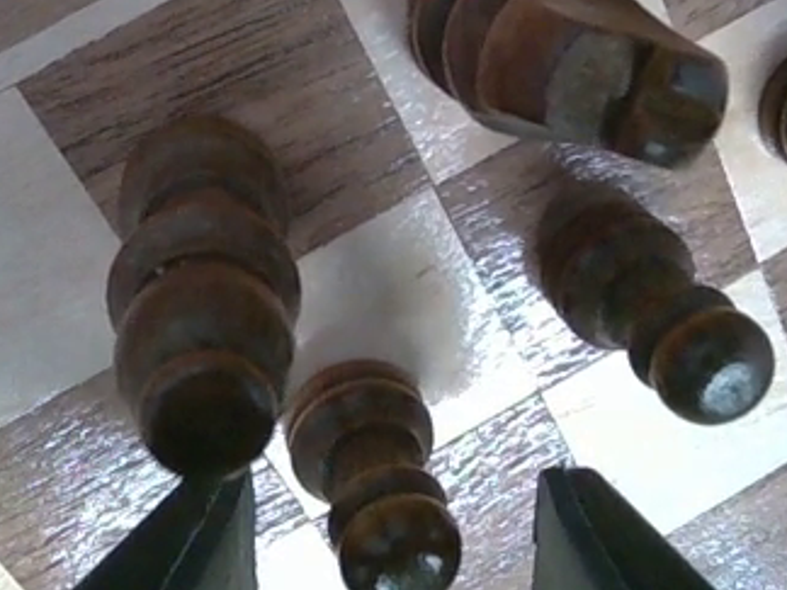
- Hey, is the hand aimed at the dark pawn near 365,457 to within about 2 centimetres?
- Yes.
